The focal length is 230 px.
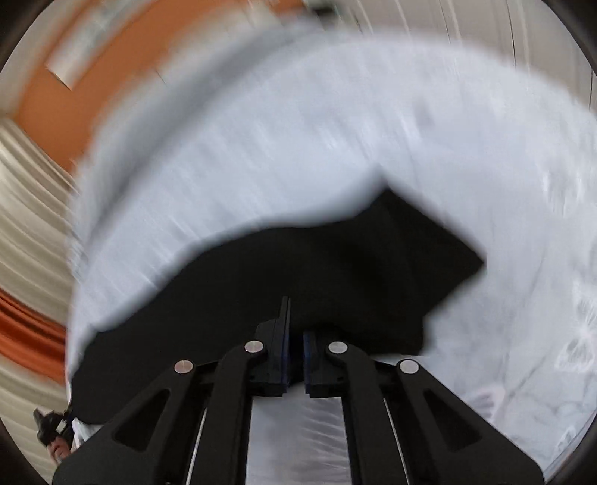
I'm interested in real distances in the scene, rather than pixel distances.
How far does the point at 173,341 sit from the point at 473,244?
0.954 feet

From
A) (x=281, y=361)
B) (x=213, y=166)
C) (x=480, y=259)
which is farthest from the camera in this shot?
(x=213, y=166)

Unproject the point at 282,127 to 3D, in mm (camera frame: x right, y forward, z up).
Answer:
(-24, 327, 179)

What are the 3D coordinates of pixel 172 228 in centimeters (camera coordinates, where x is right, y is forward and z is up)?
(-21.4, 35.1, 2.3)

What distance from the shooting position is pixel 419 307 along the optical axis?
134 millimetres

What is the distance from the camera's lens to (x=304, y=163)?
10.05 inches

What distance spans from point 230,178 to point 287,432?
1.062ft

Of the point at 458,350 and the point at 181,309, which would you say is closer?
the point at 458,350

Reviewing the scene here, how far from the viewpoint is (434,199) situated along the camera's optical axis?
16.2 cm

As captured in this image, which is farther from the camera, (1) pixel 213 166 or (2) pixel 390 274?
(1) pixel 213 166

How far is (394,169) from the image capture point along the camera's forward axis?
0.627 ft

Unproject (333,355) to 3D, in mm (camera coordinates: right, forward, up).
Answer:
(12, 72, -39)

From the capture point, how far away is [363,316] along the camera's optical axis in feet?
0.457

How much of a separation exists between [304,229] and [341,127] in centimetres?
15.1

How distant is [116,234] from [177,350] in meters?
0.633

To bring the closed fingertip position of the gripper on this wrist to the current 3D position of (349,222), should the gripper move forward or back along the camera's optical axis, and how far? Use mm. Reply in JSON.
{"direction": "forward", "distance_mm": 53}

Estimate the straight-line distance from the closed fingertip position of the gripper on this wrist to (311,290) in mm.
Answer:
33

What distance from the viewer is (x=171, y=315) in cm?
23.0

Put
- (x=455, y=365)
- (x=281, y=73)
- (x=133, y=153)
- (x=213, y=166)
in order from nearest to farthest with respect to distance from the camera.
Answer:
1. (x=455, y=365)
2. (x=213, y=166)
3. (x=281, y=73)
4. (x=133, y=153)

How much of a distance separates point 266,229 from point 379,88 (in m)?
0.260

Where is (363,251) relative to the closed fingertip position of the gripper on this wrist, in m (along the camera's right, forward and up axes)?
(0.047, 0.035, 0.030)

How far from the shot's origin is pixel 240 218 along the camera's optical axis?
0.263 metres

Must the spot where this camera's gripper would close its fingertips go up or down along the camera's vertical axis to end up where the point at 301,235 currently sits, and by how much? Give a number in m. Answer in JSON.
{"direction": "up", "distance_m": 0.042}

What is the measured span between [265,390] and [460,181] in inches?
7.93

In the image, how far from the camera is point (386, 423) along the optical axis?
0.134 feet

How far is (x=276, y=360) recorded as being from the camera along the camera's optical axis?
0.072 meters

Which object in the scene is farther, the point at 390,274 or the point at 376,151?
the point at 376,151
